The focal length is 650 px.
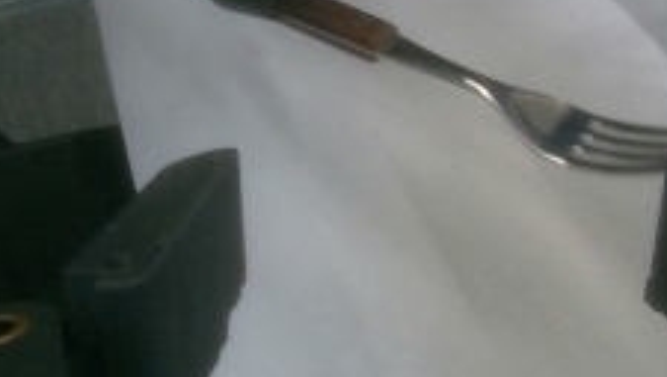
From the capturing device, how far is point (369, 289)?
213mm

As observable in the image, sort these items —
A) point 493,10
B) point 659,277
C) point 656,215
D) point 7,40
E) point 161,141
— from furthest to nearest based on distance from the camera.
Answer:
point 7,40 → point 493,10 → point 161,141 → point 656,215 → point 659,277

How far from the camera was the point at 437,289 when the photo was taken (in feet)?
0.69

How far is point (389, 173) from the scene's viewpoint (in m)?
0.24

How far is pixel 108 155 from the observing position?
0.41 meters

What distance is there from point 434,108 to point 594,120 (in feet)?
0.21

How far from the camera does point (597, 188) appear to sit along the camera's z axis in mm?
228

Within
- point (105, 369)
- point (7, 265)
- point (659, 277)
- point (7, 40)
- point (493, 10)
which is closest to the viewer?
point (105, 369)

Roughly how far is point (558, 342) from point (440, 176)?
0.233 ft

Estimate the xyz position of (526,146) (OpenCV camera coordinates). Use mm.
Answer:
(74, -16, 240)

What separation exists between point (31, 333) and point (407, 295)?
155mm

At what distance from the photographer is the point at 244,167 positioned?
0.793ft

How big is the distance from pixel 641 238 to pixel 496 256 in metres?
0.05

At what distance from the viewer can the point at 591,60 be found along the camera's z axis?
262 millimetres

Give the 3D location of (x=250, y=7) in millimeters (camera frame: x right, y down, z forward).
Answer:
(-27, -59, 209)

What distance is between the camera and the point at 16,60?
120.0cm

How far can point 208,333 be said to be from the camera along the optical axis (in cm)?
8.6

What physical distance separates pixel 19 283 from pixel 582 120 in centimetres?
28.0

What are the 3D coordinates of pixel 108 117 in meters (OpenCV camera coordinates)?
(-0.379, -0.123, 1.122)

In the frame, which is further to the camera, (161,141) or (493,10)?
(493,10)

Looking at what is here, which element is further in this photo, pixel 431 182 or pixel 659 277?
pixel 431 182

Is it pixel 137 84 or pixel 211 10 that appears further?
pixel 211 10
